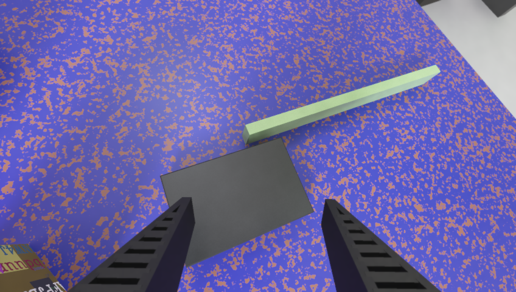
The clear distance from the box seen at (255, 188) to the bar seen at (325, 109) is 0.8 cm.
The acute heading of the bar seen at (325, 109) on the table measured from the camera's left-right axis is 23°.
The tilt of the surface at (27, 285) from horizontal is 90°.
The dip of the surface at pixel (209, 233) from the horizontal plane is 0°.
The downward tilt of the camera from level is 67°.
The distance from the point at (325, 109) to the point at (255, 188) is 8.5 cm.
